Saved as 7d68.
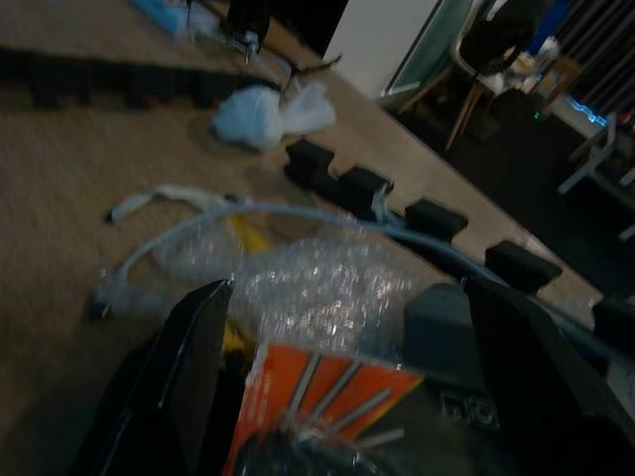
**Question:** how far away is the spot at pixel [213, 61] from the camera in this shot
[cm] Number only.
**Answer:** 36.5

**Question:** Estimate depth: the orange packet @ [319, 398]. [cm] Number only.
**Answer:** 13.0

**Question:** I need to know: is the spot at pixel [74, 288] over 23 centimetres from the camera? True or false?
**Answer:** false

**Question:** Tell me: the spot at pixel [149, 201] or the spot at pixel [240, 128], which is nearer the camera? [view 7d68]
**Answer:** spot at pixel [149, 201]

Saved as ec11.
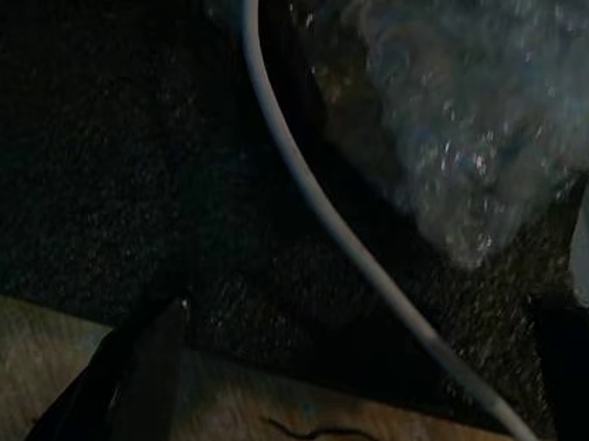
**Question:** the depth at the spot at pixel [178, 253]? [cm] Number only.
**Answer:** 13.7

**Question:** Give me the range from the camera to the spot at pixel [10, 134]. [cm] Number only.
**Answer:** 14.4

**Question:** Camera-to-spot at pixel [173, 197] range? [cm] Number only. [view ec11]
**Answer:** 14.0

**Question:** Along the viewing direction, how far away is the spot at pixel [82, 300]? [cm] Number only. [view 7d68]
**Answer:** 17.1

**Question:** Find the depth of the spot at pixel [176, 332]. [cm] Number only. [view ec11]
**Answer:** 10.4

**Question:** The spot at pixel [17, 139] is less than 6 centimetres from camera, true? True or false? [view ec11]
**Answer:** false

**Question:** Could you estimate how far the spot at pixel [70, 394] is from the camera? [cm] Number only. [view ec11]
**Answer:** 7.9

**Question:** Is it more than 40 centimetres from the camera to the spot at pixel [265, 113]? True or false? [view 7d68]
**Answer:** false

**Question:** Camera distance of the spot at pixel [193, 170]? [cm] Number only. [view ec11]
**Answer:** 14.2

